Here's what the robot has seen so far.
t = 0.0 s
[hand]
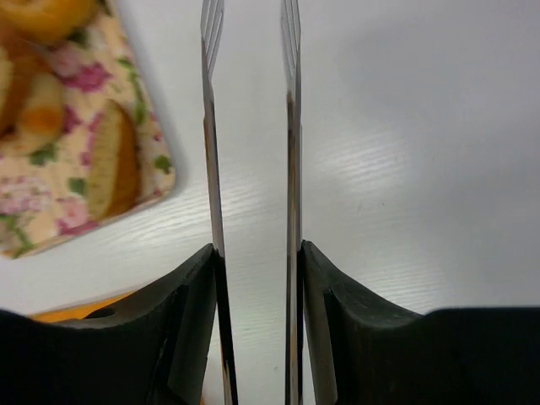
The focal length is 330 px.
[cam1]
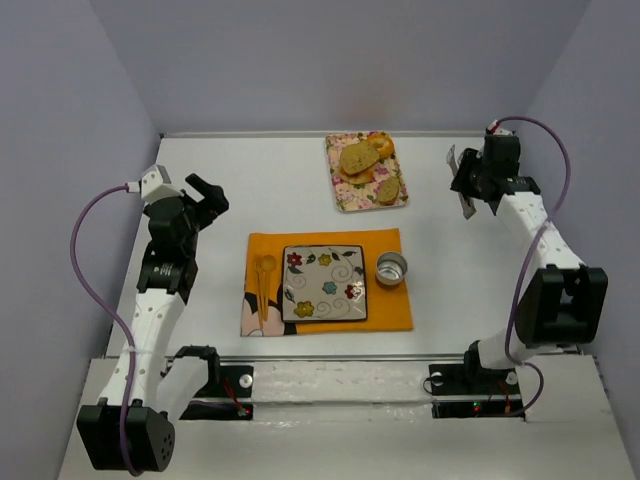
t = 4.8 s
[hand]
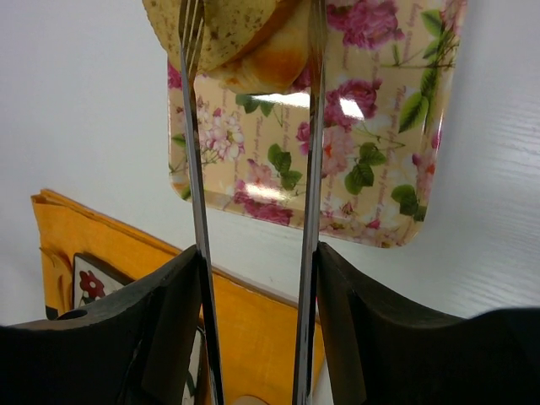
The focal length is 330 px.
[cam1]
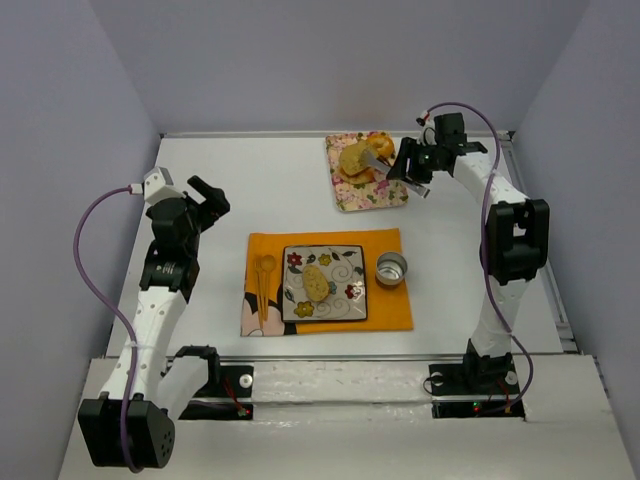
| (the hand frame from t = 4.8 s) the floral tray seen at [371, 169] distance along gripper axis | 7.8 centimeters. |
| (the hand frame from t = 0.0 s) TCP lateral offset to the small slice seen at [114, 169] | 12.5 centimeters left. |
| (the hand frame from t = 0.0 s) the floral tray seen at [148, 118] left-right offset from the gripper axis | 11.0 centimeters left. |
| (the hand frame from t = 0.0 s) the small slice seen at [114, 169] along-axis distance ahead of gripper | 12.0 centimeters. |
